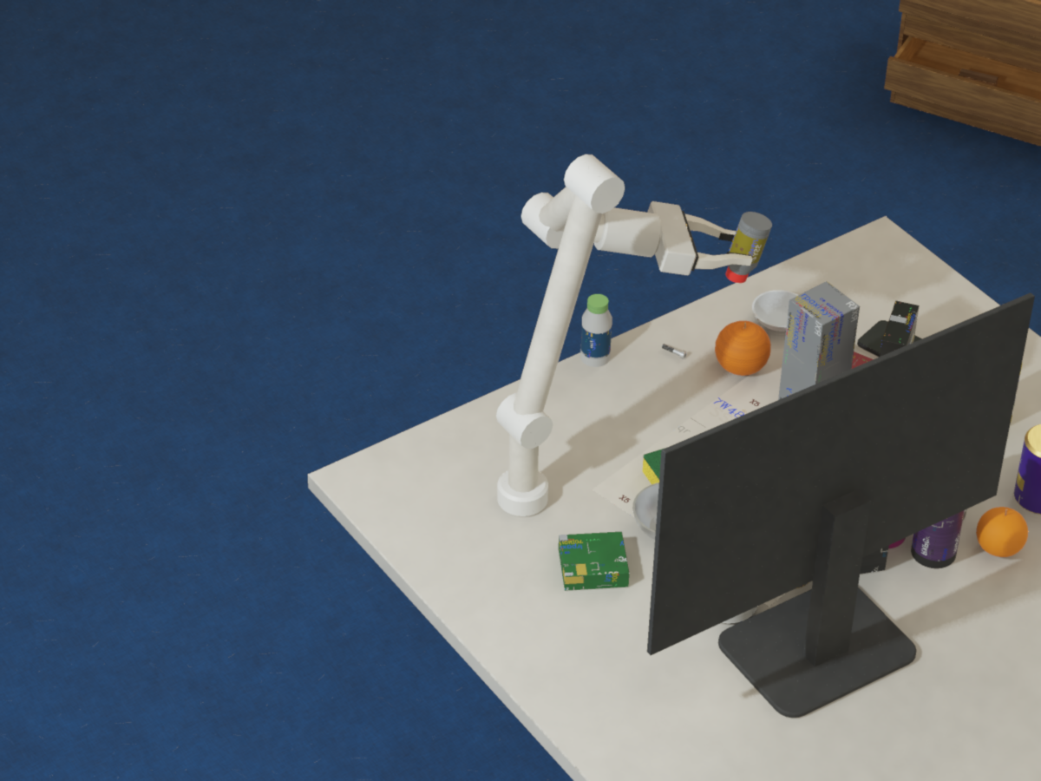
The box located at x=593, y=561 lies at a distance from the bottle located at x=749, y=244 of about 48 centimeters.
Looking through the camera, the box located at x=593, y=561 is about 345 centimeters away.
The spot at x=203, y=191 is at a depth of 507 centimeters.
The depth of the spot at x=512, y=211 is 504 centimeters.
